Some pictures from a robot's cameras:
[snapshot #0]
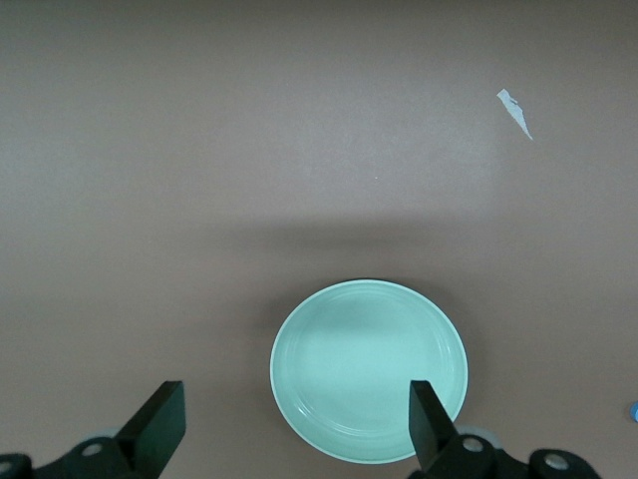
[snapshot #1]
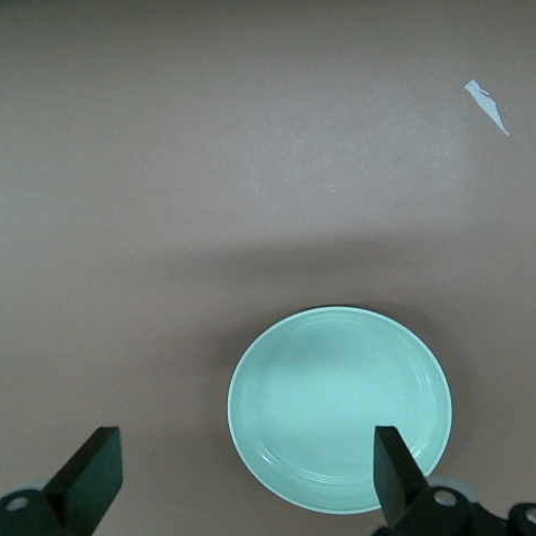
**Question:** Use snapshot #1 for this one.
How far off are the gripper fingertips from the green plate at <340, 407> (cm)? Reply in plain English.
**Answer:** The gap is 25.8 cm.

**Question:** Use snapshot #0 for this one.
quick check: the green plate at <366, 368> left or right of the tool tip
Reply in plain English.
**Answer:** From what I can see, right.

